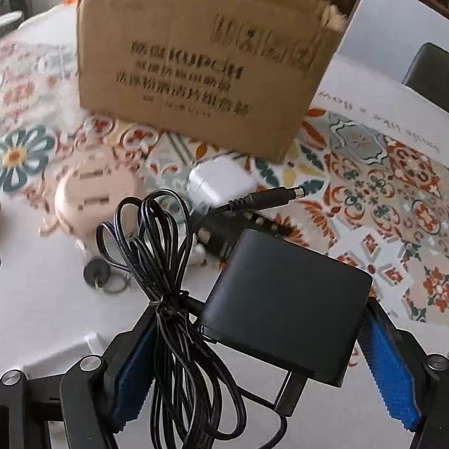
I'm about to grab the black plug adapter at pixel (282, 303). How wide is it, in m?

Side to side, the width of the black plug adapter at pixel (282, 303) is about 0.051 metres.

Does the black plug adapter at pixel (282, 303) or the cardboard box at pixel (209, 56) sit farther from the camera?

Given the black plug adapter at pixel (282, 303) and the cardboard box at pixel (209, 56), the farther one from the lens is the cardboard box.

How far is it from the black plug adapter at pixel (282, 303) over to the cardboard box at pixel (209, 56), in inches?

The cardboard box at pixel (209, 56) lies at a distance from the black plug adapter at pixel (282, 303) of about 8.5 inches.

